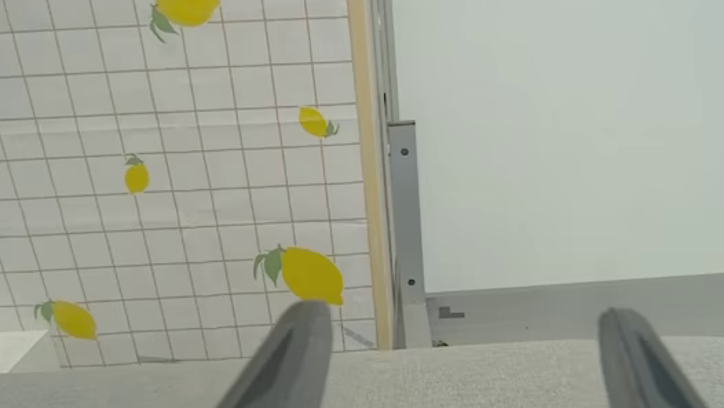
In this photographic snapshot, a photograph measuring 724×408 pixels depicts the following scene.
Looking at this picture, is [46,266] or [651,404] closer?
[651,404]

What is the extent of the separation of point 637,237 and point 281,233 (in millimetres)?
585

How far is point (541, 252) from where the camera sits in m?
1.104

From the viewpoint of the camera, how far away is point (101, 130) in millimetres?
895

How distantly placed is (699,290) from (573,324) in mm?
238

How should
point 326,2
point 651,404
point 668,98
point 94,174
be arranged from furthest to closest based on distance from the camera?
point 668,98
point 94,174
point 326,2
point 651,404

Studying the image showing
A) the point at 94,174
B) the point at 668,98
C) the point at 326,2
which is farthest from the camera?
the point at 668,98

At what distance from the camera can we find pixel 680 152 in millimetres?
1039

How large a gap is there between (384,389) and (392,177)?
667mm

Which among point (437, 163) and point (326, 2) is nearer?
point (326, 2)

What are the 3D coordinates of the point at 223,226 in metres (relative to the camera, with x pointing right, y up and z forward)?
(-0.180, -0.031, 0.927)

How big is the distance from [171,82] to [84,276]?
0.983ft

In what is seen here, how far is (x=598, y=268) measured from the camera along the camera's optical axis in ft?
3.639

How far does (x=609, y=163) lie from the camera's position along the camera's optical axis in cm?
105.2

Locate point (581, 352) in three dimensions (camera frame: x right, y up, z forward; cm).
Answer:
(14.1, -9.5, 42.0)

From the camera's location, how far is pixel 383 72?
37.66 inches

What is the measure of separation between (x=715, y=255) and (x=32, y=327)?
3.483 feet

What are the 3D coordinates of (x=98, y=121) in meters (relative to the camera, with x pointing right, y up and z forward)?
(-0.322, 0.099, 0.891)

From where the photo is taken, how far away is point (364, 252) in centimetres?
92.7

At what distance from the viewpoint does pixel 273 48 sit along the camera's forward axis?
0.851 m

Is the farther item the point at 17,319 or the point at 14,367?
the point at 17,319

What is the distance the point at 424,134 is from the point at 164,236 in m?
0.405

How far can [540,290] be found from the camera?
3.762ft
